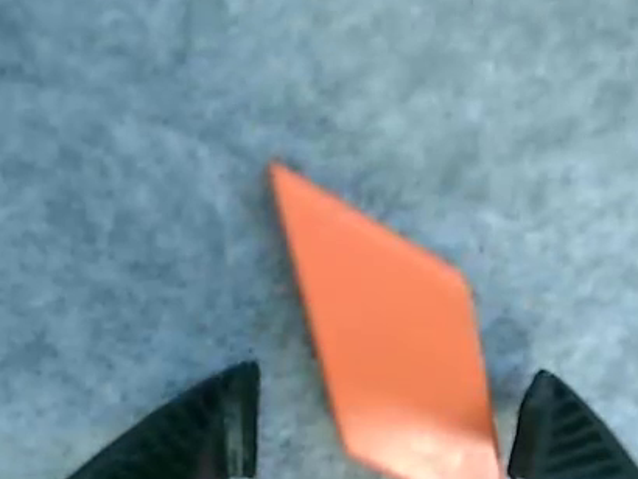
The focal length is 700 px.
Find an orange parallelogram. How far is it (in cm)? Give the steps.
Position in the image: (391, 322)
Edges: (322, 365), (475, 324)
Span in pixels = sqrt((475 - 322)^2 + (365 - 324)^2) = 158 px
Real span: about 2.5 cm
Depth = focal length * real span / span in pixels = 700 * 2.5 / 158 = 11.1 cm
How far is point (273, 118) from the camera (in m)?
0.106
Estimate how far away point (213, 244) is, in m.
0.109
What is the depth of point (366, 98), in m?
0.108
